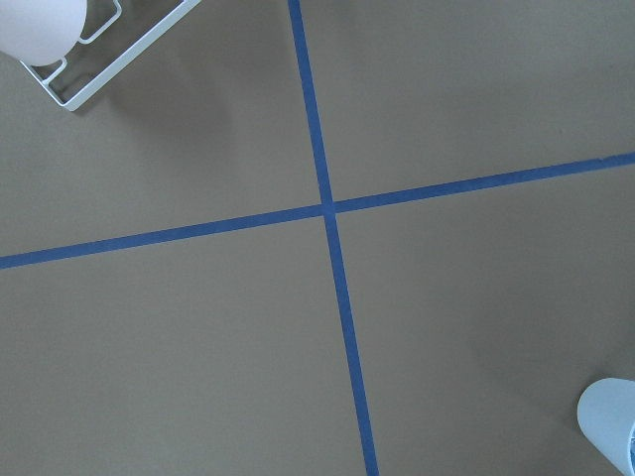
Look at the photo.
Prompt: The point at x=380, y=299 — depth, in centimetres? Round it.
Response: about 39 cm

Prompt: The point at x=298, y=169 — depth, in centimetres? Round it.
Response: about 39 cm

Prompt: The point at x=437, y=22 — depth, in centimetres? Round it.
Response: about 39 cm

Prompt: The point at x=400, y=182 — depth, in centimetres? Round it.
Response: about 39 cm

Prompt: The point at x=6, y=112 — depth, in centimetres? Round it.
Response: about 40 cm

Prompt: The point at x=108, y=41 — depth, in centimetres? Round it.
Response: about 40 cm

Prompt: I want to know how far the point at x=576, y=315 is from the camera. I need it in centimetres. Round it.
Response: about 38 cm

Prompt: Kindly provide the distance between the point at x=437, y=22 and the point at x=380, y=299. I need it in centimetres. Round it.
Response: about 24 cm

